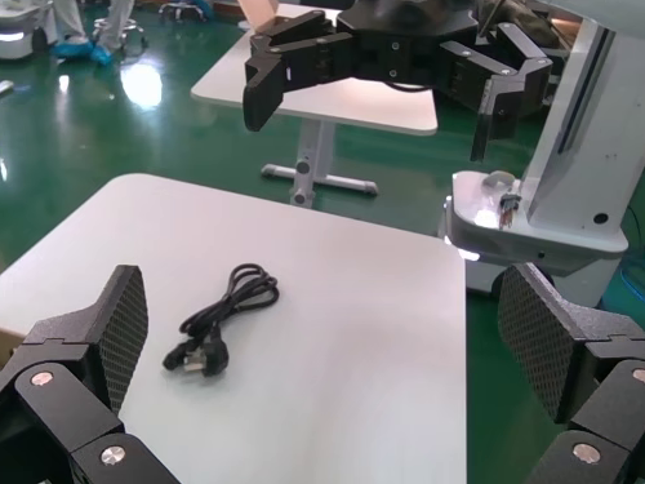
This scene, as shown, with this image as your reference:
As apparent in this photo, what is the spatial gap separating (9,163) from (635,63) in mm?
2484

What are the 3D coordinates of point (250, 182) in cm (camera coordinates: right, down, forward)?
(-33.7, -27.5, 259.8)

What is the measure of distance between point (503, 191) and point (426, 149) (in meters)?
1.243

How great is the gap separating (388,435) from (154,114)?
2911 mm

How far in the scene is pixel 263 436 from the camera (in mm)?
548

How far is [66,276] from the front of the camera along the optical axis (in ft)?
2.338

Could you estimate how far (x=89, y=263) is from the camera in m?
0.738

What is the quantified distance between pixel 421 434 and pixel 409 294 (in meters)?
0.227

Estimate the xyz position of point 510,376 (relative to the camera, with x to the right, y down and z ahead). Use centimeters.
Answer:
(60.5, 43.6, 186.2)

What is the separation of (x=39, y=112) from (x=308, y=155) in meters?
2.092

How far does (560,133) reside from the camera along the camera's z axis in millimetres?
1740

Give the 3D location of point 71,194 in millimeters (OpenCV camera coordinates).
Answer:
(-1084, -206, 2348)

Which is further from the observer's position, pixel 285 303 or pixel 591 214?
pixel 591 214

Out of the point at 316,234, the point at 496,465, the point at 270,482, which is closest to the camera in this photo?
the point at 270,482

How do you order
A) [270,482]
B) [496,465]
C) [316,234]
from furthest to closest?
1. [496,465]
2. [316,234]
3. [270,482]

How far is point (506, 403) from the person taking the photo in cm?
176.4

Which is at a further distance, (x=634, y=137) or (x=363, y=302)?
(x=634, y=137)

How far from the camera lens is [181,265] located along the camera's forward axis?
76.2cm

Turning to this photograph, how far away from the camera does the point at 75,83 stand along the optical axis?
3410mm

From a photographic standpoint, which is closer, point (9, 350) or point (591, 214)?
point (9, 350)

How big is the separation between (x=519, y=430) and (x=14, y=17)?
12.071 feet

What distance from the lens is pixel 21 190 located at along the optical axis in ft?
7.631

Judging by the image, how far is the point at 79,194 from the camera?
2356 mm
